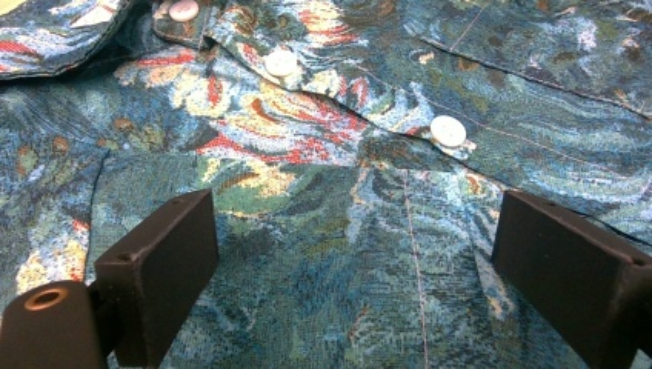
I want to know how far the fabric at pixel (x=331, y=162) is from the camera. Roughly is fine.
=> 0.10 m.
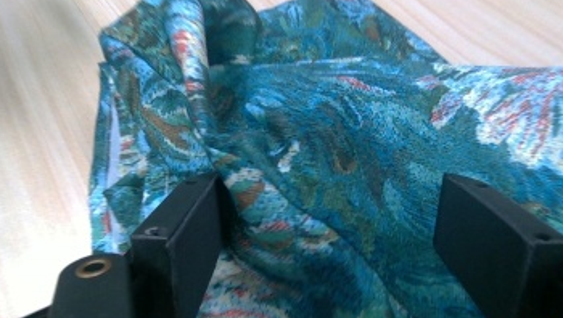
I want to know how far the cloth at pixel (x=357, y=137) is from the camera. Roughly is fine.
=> 0.12 m.
